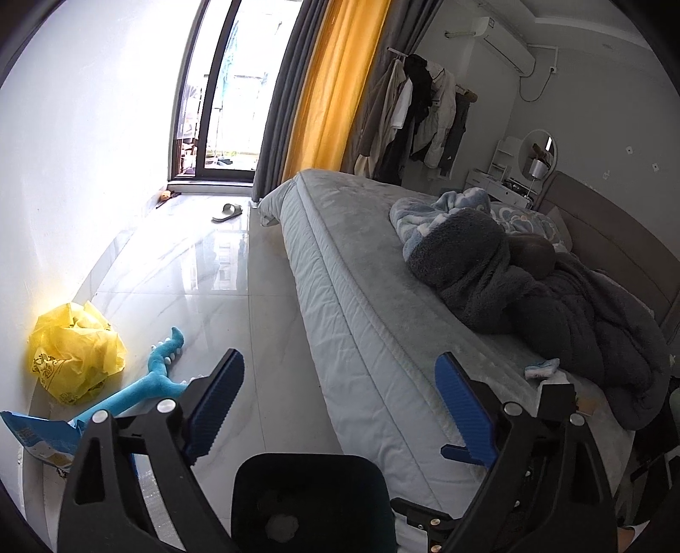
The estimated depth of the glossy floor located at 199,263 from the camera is 1.07 meters.
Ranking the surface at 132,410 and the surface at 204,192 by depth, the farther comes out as the surface at 204,192.
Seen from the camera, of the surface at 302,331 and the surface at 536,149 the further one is the surface at 536,149.
